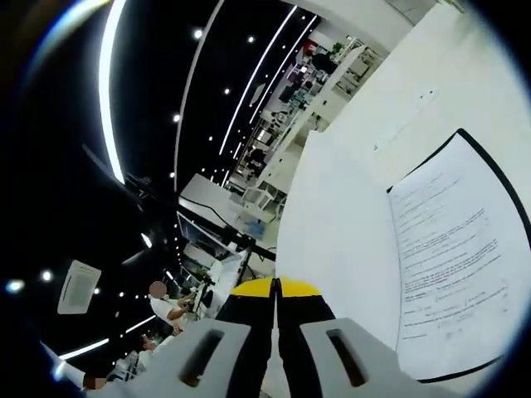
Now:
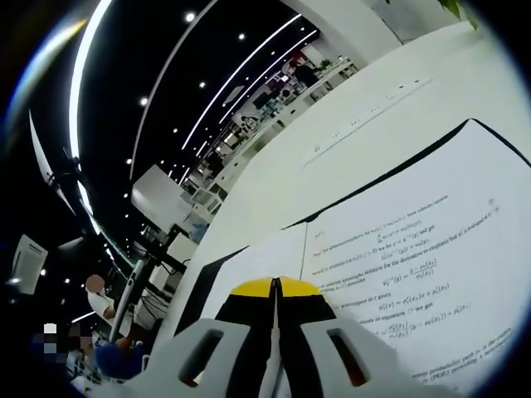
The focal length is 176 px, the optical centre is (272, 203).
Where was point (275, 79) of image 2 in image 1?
[294, 72]
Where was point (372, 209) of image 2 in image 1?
[416, 178]
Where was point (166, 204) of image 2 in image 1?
[215, 208]
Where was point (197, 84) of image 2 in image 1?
[221, 92]
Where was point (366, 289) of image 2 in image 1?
[420, 207]
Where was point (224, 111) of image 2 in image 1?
[252, 111]
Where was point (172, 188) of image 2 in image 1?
[219, 192]
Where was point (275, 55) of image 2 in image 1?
[287, 49]
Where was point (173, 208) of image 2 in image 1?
[224, 211]
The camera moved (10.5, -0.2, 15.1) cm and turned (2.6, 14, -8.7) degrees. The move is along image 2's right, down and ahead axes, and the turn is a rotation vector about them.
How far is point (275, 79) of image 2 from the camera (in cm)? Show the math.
Match in image 1: (294, 72)
Lens distortion: too large to triangulate
Depth ≈ 397.1 cm
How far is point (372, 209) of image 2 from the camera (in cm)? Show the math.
Match in image 1: (416, 178)
Lens distortion: too large to triangulate
Depth ≈ 10.6 cm
